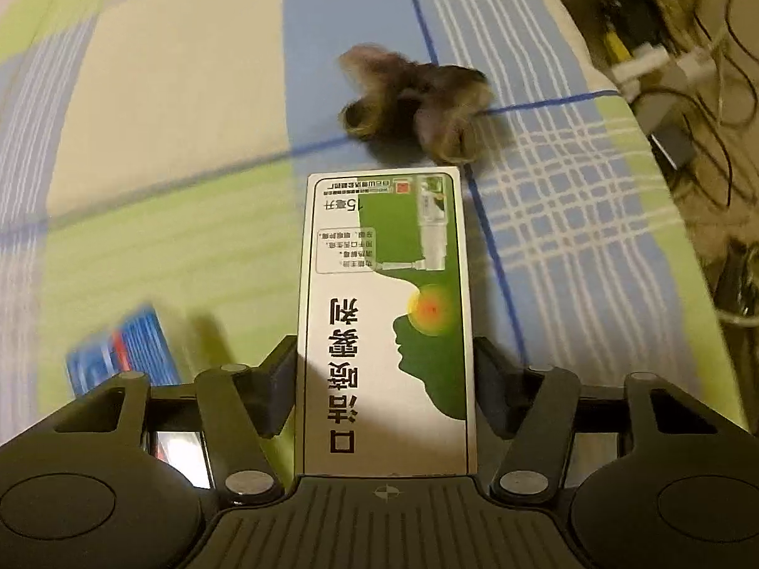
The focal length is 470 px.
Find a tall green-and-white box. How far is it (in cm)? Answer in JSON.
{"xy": [387, 303], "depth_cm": 12.7}
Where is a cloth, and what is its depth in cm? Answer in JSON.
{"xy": [168, 84], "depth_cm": 23.3}
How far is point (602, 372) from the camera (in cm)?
16.0
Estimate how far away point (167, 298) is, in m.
0.19
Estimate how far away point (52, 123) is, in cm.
23.4
